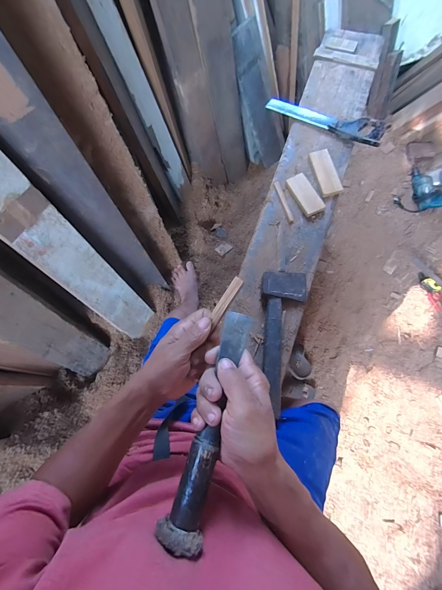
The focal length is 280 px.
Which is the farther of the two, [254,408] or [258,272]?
[258,272]

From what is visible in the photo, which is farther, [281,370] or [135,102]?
[135,102]

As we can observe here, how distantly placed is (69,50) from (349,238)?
122.8 centimetres

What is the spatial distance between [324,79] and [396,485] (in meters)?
1.451

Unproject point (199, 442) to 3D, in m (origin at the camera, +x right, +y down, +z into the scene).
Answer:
(-0.023, 0.157, 0.303)

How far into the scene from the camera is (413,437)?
1132mm

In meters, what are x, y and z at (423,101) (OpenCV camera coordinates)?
(0.944, -0.900, 1.320)

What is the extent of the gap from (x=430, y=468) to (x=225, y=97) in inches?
63.96

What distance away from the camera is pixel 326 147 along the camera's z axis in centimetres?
79.7

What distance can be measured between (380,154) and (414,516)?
5.119ft

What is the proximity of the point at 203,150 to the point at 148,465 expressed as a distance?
1.123 metres

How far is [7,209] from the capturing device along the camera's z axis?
23.04 inches

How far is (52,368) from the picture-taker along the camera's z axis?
3.160 feet

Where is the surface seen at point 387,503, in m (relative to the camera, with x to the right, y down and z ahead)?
(0.633, 0.793, 1.078)

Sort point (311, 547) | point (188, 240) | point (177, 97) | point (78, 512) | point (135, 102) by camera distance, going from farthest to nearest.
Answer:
1. point (188, 240)
2. point (177, 97)
3. point (135, 102)
4. point (78, 512)
5. point (311, 547)

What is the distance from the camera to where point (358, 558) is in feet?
1.037

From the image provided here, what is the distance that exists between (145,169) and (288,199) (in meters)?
0.537

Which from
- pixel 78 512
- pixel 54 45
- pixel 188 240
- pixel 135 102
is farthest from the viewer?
pixel 188 240

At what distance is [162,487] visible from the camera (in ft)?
1.190

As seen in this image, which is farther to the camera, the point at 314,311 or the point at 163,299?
the point at 314,311

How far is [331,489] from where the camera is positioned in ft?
3.734

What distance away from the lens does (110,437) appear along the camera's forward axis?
1.168 feet

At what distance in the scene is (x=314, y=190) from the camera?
29.80 inches
